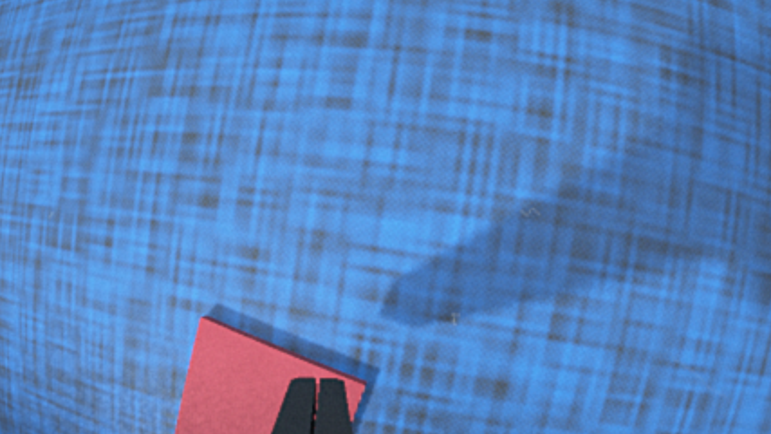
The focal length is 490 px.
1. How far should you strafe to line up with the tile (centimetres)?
2.9 centimetres left
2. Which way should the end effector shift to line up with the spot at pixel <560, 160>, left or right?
right
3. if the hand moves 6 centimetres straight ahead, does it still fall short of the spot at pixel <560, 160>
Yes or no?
no
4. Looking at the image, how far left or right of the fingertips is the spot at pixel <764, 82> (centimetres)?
15.0 centimetres right
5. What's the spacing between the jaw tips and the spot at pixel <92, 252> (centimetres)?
approximately 10.8 centimetres
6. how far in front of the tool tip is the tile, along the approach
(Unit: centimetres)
approximately 1.3 centimetres
